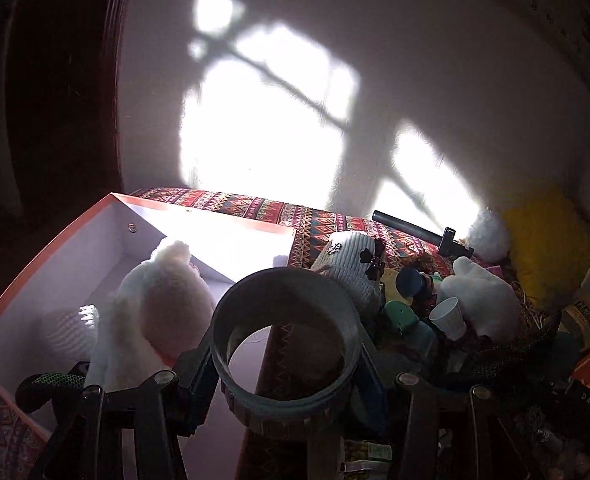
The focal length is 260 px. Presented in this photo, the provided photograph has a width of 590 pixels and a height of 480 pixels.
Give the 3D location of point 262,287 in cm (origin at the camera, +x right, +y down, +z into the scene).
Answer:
(-1.5, 2.2, 11.6)

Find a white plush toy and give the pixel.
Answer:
(156,303)

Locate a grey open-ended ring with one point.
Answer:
(285, 349)

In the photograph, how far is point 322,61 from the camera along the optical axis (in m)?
0.507

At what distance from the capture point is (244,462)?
19.0cm

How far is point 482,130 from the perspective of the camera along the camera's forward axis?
52.7cm

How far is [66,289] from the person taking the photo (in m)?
0.249

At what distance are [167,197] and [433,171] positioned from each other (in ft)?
2.303

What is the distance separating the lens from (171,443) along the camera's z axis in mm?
46

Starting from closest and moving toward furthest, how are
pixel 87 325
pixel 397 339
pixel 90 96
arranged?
pixel 87 325 < pixel 397 339 < pixel 90 96

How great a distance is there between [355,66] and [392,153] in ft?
0.791

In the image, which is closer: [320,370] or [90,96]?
[320,370]

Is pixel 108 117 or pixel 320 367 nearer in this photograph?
pixel 320 367

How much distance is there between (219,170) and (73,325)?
1.867 ft

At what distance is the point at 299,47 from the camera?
0.491 m

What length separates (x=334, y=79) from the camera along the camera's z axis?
1.742 feet

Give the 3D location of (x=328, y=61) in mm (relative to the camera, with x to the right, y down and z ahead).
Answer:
(84, -423, 506)

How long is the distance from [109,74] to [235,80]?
40.8cm

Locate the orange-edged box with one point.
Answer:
(51,264)

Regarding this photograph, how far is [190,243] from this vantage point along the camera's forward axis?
36.4cm
